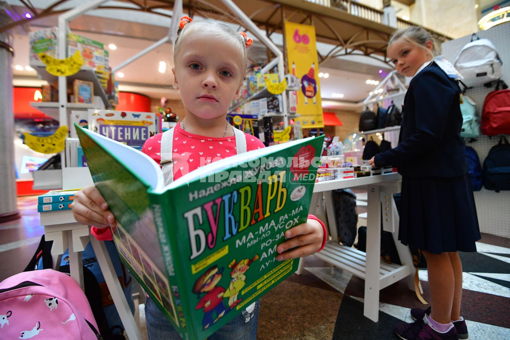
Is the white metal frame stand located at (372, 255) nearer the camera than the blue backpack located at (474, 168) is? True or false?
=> True
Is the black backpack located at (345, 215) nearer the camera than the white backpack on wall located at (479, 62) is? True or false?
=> True
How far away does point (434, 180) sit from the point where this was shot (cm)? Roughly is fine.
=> 103 cm
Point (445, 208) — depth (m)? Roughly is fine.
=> 1.02 m
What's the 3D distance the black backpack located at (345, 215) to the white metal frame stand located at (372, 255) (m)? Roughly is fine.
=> 0.34 m
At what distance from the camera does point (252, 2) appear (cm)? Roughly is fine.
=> 317 cm
